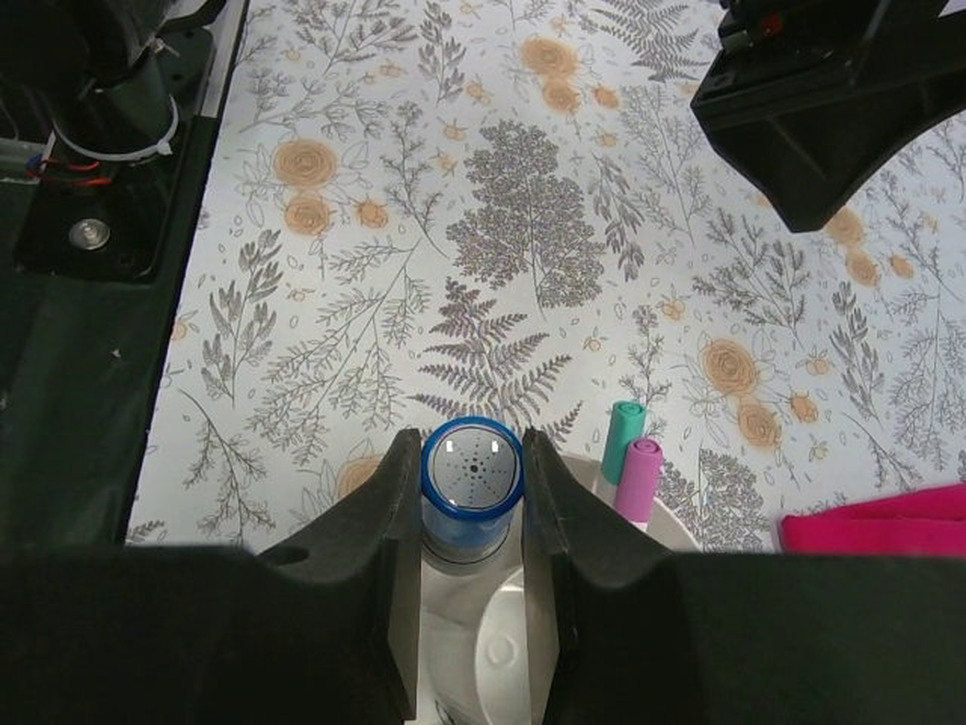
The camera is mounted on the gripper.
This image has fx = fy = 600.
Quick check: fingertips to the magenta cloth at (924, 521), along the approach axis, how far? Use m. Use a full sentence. The forward distance from the fingertips along the gripper's axis to the magenta cloth at (924, 521) is 0.067 metres.
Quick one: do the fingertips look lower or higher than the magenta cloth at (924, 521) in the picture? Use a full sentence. The fingertips are higher in the picture.
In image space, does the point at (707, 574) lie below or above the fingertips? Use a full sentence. In the frame, the point at (707, 574) is below the fingertips.
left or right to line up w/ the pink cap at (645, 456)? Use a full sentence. With respect to the fingers, the pink cap at (645, 456) is located on the right.
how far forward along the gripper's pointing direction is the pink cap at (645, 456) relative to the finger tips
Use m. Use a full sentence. The forward distance from the fingertips along the gripper's axis to the pink cap at (645, 456) is 0.027 metres.
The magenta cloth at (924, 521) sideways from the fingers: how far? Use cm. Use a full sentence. The horizontal offset in the image from the tool tip to the magenta cloth at (924, 521) is 25.0 centimetres right.
